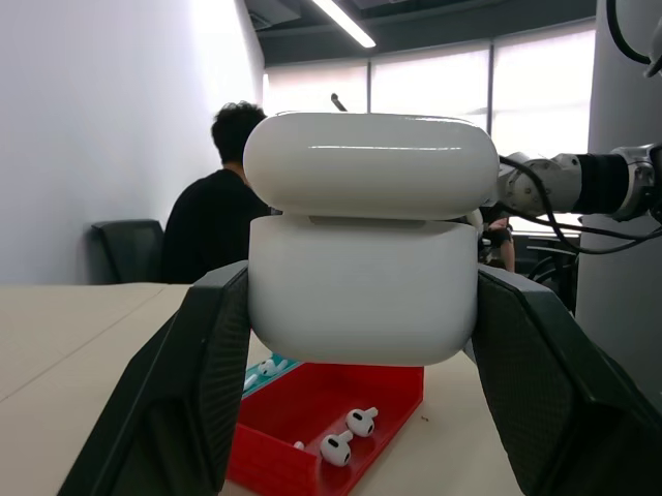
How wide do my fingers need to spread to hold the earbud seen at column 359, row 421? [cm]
1.9
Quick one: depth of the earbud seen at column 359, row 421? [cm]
26.8
